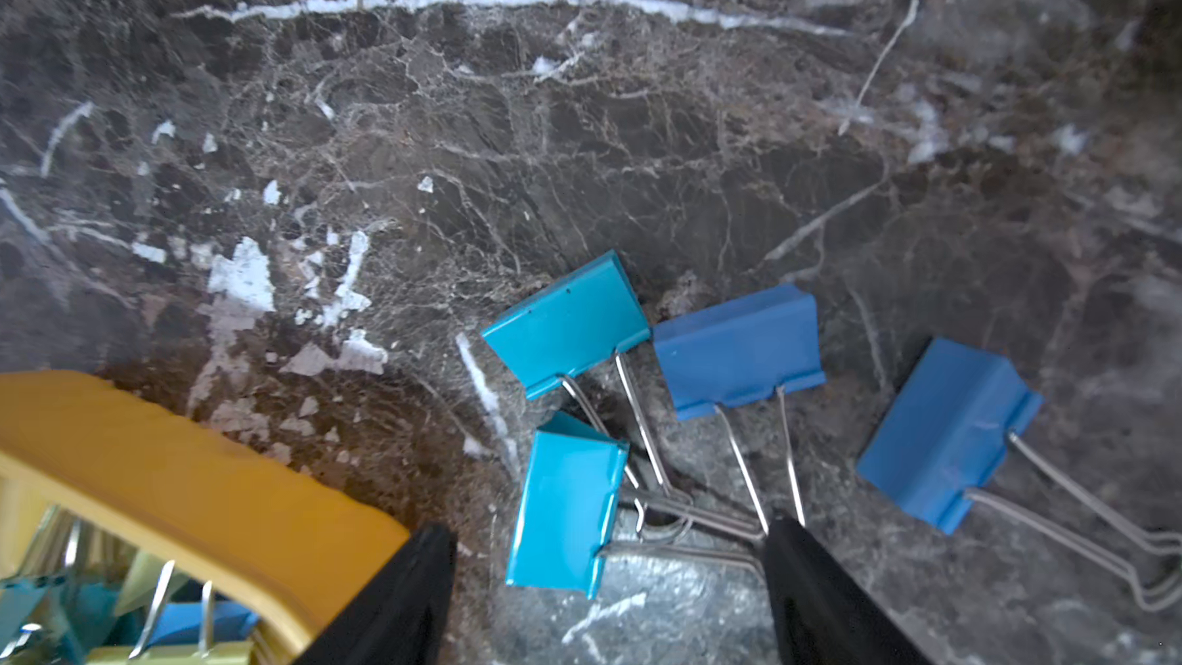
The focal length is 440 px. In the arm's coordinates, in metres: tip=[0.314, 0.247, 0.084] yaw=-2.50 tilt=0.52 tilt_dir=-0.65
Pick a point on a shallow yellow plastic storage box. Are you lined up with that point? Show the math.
Shallow yellow plastic storage box: at (84, 466)
Going straight down, the gripper lands at: (630, 463)
Offset right in the image ~ -0.163 m
Offset up in the image ~ 0.003 m
Image right, in the arm's axes = (cos(yaw), sin(yaw)) = (cos(-2.50), sin(-2.50)) = (-0.801, -0.598)
Image up, in the arm's axes = (-sin(yaw), cos(yaw)) = (0.598, -0.801)
Move = offset right * image right + offset up * image up = -0.163 * (-0.801, -0.598) + 0.003 * (0.598, -0.801) = (0.132, 0.095) m
Goal = tip + move = (0.314, 0.247) + (0.132, 0.095) = (0.446, 0.342) m
Length of the move = sqrt(0.132**2 + 0.095**2) = 0.163 m
Lined up (within 0.02 m)? 0.163 >= 0.02, so no
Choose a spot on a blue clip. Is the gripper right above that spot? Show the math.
Blue clip: at (964, 400)
Going straight down, the gripper lands at: (630, 463)
Offset right in the image ~ 0.100 m
Offset up in the image ~ 0.023 m
Image right, in the arm's axes = (cos(yaw), sin(yaw)) = (cos(-2.50), sin(-2.50)) = (-0.801, -0.598)
Image up, in the arm's axes = (-sin(yaw), cos(yaw)) = (0.598, -0.801)
Move = offset right * image right + offset up * image up = 0.100 * (-0.801, -0.598) + 0.023 * (0.598, -0.801) = (-0.066, -0.078) m
Goal = tip + move = (0.314, 0.247) + (-0.066, -0.078) = (0.248, 0.169) m
Length of the move = sqrt((-0.066)**2 + (-0.078)**2) = 0.102 m
Lined up (within 0.02 m)? 0.102 >= 0.02, so no
